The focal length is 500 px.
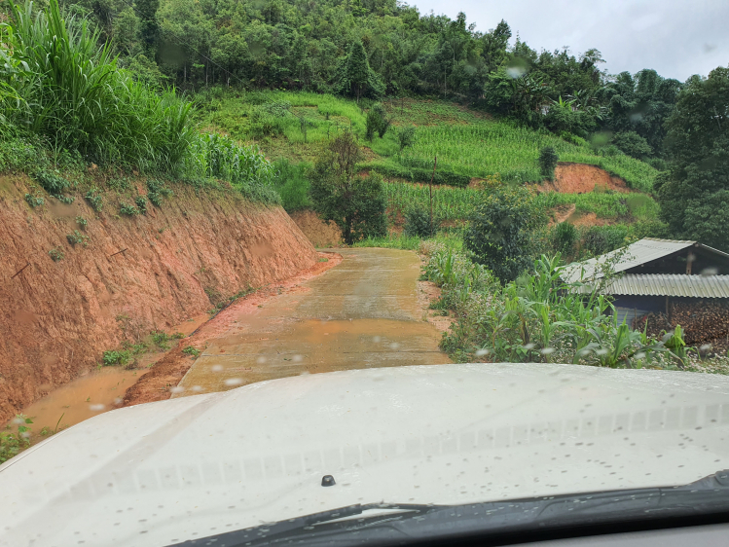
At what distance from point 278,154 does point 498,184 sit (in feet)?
86.9

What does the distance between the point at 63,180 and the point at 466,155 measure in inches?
1322

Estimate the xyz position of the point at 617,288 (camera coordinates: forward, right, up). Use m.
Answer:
(5.15, 2.60, -0.16)

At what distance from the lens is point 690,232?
173 inches

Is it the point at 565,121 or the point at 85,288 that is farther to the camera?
the point at 565,121

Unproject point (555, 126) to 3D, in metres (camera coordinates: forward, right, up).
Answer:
(19.98, 7.62, 5.89)

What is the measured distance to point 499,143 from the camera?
34304 mm

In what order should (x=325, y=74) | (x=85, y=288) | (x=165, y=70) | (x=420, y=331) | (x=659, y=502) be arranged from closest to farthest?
(x=659, y=502), (x=85, y=288), (x=420, y=331), (x=165, y=70), (x=325, y=74)

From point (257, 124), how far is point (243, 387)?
119ft

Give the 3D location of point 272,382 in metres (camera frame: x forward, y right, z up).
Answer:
(2.88, -0.53, -0.62)

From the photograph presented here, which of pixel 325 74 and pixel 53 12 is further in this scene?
pixel 325 74

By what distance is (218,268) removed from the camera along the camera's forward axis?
8.54 meters

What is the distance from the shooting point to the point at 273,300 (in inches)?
336

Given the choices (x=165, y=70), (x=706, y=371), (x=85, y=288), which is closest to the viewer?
(x=706, y=371)

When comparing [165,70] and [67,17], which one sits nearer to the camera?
[67,17]

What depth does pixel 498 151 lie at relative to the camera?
1279 inches

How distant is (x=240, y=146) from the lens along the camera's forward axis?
1317cm

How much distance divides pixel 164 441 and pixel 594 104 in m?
10.7

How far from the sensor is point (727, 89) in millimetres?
4251

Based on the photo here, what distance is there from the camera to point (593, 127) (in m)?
10.4

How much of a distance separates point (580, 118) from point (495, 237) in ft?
19.4

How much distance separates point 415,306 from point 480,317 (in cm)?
240

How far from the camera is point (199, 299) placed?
24.2ft
